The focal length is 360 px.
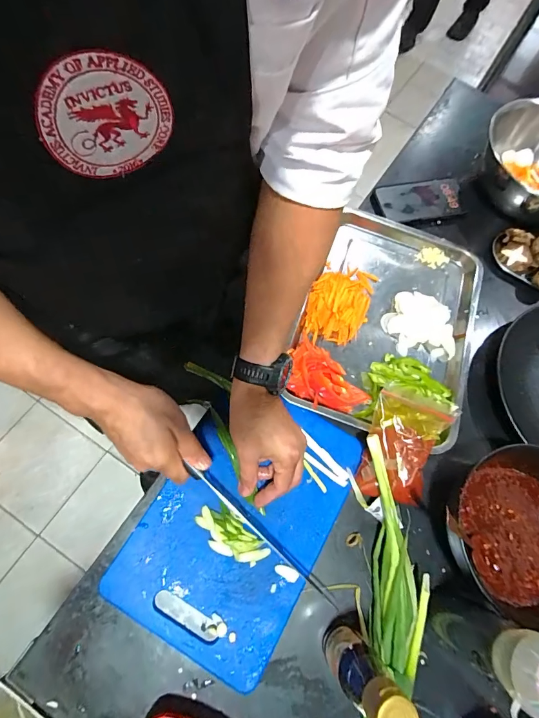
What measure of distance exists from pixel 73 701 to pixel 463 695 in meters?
0.407

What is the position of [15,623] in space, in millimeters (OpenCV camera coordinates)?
(-709, 740, 1011)

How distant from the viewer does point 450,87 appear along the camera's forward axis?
0.751m

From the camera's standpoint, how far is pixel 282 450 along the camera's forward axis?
1.245 feet

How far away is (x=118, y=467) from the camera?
46.05 inches

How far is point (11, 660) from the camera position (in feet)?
3.208

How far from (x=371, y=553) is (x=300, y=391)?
0.212 metres

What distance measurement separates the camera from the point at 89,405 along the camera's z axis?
1.158 ft

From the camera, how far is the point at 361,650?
13.49 inches

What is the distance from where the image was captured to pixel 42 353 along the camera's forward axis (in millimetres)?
325

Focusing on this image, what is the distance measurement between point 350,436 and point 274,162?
13.04 inches

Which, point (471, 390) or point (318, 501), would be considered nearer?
point (318, 501)

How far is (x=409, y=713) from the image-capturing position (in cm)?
26.8

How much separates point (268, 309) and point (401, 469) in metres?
0.249

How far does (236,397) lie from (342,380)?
0.168 meters

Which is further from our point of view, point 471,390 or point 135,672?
point 471,390

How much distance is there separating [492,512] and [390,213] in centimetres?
46.8

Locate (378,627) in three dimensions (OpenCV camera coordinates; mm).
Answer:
(121, 297, 400)

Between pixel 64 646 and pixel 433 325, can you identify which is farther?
pixel 433 325

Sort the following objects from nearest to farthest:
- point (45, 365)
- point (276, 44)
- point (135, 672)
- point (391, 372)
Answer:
point (276, 44) → point (45, 365) → point (135, 672) → point (391, 372)

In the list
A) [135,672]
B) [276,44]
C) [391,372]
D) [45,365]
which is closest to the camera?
[276,44]

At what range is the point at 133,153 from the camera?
0.199 metres

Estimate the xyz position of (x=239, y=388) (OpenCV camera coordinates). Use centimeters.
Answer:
(-3.3, 3.3, 39.5)
